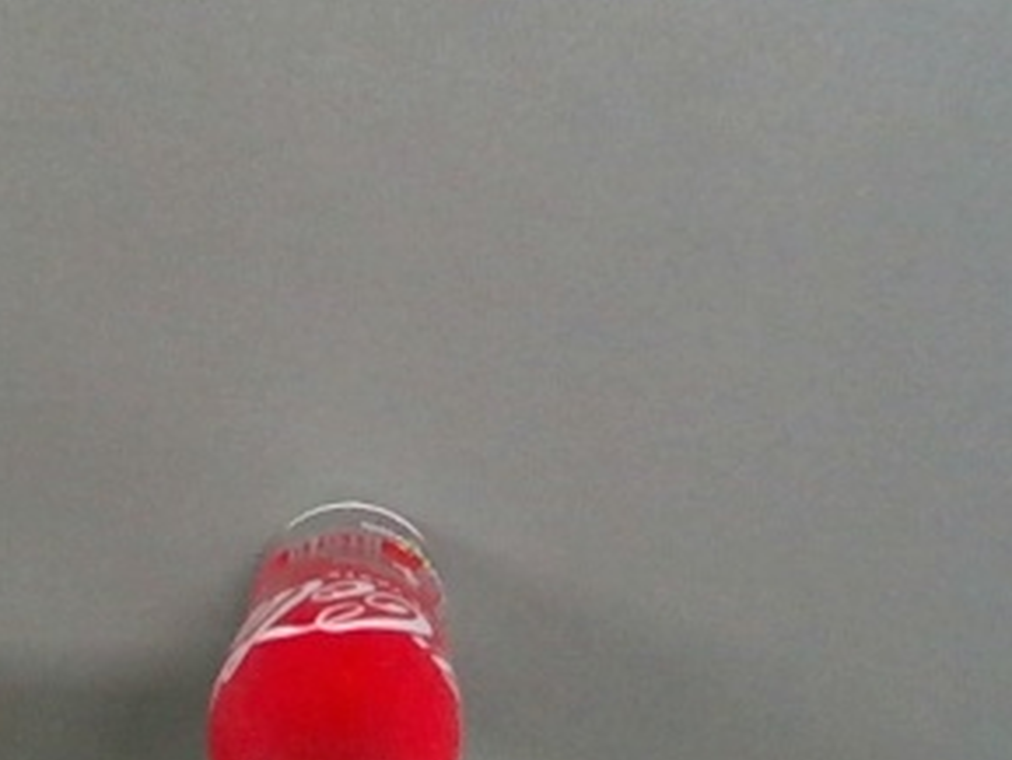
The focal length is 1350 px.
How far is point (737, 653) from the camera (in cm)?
38.6
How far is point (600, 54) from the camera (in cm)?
36.4
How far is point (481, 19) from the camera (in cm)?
36.3
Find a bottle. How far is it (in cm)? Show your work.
Position in the image: (337, 688)
Edge pixels: (211, 756), (456, 756)
Span in the image = 456 - 211 = 245 px
Actual span ≈ 4.8 cm
Distance = focal length × actual span / span in the image = 1350 × 4.8 / 245 = 26.4 cm
